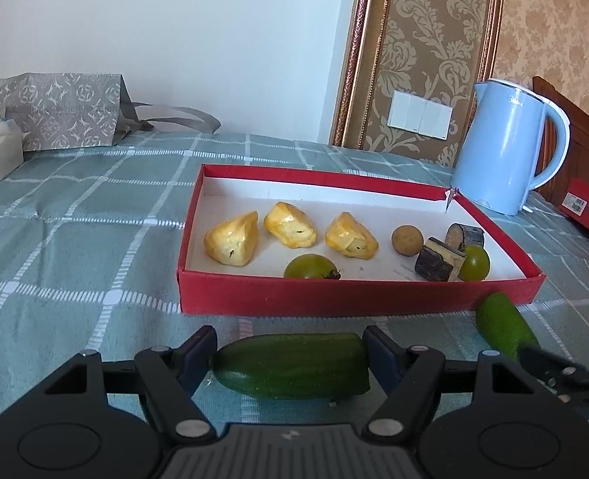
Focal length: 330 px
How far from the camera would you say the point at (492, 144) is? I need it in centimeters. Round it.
49
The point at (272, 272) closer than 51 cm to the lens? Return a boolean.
true
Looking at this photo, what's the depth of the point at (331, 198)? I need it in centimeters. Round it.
37
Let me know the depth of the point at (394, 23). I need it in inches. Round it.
24
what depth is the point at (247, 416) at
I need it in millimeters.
140
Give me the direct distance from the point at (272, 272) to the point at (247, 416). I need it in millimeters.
119
